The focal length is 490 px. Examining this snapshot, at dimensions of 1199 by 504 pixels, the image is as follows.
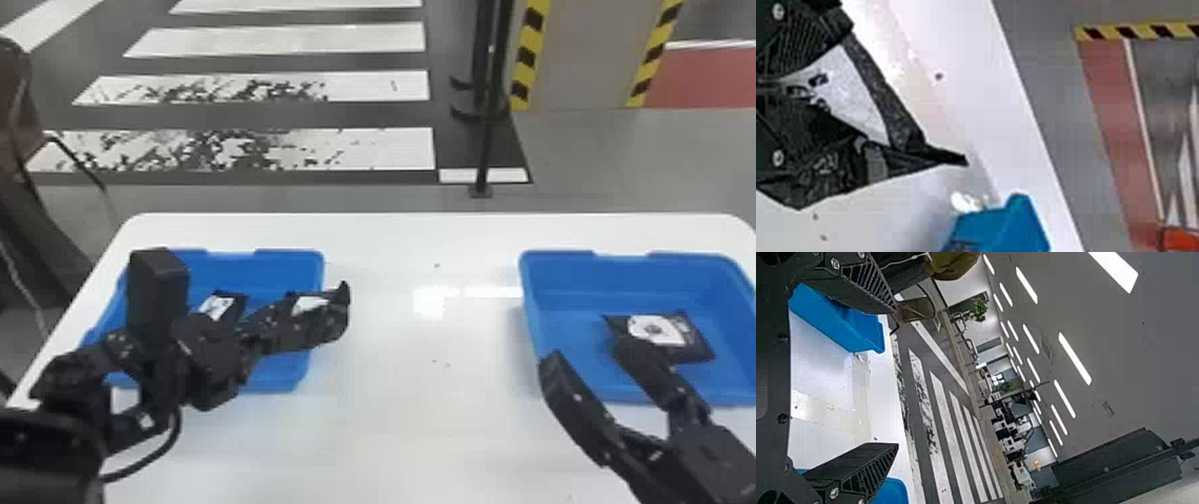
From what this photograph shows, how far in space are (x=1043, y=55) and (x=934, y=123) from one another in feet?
6.698

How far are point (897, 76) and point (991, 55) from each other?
17.1 centimetres

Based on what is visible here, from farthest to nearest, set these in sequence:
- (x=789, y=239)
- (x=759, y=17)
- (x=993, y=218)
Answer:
(x=993, y=218) → (x=789, y=239) → (x=759, y=17)

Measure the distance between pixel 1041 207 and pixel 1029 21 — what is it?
5.655 ft

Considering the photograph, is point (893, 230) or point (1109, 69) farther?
point (1109, 69)

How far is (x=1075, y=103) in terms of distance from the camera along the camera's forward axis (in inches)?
113.58

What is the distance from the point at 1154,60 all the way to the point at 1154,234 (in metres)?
1.653

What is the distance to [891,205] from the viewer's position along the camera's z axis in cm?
47.1

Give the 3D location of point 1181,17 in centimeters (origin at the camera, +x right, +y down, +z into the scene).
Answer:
(103.7, -55.4, 241.8)

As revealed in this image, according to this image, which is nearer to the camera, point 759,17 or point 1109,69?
point 759,17

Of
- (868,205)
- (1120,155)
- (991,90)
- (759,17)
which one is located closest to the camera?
(759,17)

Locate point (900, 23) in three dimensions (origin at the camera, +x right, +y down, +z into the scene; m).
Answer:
(-0.073, -0.097, 0.460)

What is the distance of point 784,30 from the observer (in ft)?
0.567

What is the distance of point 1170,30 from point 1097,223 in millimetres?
1443

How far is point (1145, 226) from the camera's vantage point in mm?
4398

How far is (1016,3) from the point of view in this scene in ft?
7.270

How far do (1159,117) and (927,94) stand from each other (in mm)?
4546

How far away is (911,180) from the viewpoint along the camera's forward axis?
0.493 metres

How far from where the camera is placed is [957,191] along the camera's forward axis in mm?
559

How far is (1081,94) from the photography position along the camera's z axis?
9.748ft

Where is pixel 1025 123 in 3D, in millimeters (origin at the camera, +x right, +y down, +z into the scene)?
(67, -4, 686)

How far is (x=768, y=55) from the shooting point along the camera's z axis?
16.9 centimetres

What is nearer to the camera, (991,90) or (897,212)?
(897,212)
